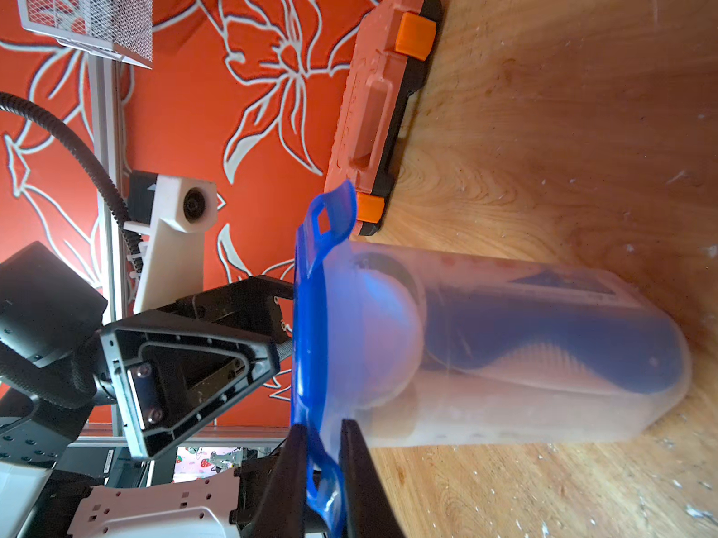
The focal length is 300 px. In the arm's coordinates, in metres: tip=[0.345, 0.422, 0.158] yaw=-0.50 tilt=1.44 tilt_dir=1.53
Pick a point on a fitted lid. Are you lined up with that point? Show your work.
Fitted lid: at (309, 329)
Going straight down, the gripper lands at: (654, 458)
Error right in the picture ≈ 0.010 m, after correcting for the viewing angle (in raw pixels, the point is left of the landing spot)
Error up in the picture ≈ 0.029 m
Picture right, in the arm's axes = (cos(yaw), sin(yaw)) = (cos(-0.50), sin(-0.50)) = (0.878, -0.479)
Picture up, in the arm's axes = (-sin(yaw), cos(yaw)) = (0.479, 0.878)
Move = error right · picture right + error up · picture up = 0.010 · (0.878, -0.479) + 0.029 · (0.479, 0.878) = (0.023, 0.021) m
Target = tip + move = (0.345, 0.422) + (0.023, 0.021) = (0.368, 0.443) m
Distance to move = √(0.023² + 0.021²) = 0.031 m
Lined up (within 0.02 m)? 0.031 ≥ 0.02, so no
